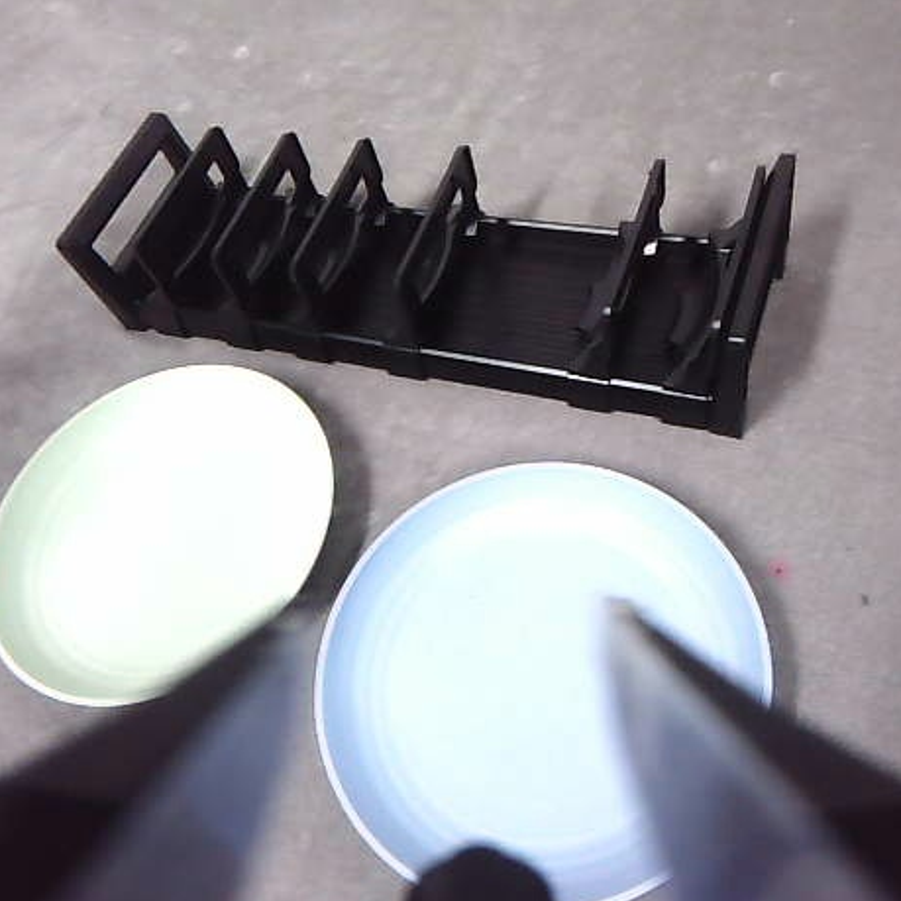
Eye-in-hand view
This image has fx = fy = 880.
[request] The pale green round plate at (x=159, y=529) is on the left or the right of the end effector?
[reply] left
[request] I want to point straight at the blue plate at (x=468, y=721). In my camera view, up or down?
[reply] down
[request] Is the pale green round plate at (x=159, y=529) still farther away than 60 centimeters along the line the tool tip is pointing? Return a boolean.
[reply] False
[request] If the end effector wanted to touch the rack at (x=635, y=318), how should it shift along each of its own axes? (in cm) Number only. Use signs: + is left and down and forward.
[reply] [-9.2, 3.7, 36.4]
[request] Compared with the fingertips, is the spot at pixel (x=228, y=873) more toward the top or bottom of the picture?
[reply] Bottom
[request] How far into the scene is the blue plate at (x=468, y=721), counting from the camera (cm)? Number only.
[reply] 40.3
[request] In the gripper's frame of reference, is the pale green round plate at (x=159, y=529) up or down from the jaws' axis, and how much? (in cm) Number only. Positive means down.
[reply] 15.0
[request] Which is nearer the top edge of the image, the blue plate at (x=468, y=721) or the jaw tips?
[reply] The jaw tips
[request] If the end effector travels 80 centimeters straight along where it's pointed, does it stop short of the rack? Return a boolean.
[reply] False
